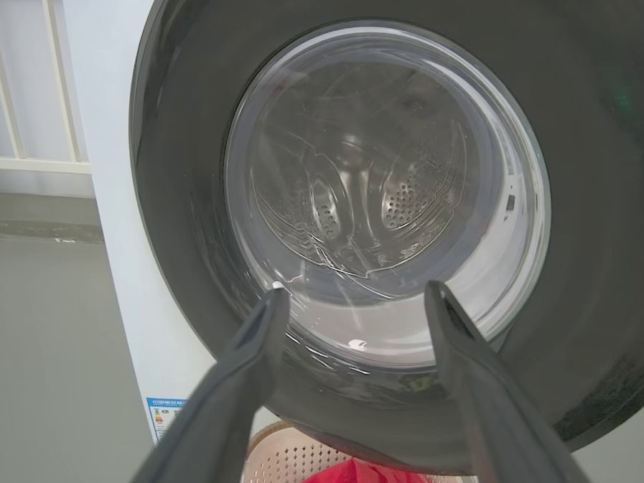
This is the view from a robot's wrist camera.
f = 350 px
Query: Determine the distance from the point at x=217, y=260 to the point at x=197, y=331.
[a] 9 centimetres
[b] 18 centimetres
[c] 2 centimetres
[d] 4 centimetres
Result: [a] 9 centimetres
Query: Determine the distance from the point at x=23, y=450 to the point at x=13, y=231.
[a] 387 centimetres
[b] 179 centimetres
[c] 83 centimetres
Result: [c] 83 centimetres
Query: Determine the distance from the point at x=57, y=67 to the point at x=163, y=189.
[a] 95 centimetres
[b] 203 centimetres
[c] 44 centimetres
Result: [a] 95 centimetres
